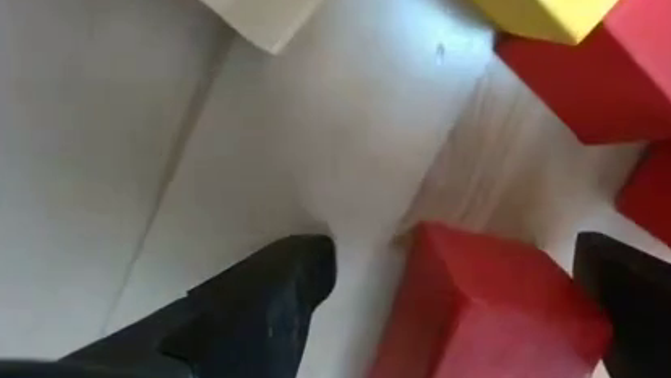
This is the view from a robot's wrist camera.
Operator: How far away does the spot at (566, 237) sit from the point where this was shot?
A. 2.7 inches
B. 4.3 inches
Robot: B
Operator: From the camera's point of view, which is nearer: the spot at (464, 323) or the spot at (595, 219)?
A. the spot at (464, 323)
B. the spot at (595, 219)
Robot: A
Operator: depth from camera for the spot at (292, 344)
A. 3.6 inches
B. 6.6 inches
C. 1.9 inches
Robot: A
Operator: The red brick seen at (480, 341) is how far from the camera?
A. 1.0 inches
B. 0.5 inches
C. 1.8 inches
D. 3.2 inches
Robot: D
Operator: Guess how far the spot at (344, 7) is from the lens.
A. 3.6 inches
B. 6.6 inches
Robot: A
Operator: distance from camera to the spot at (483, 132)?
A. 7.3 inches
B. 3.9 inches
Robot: B
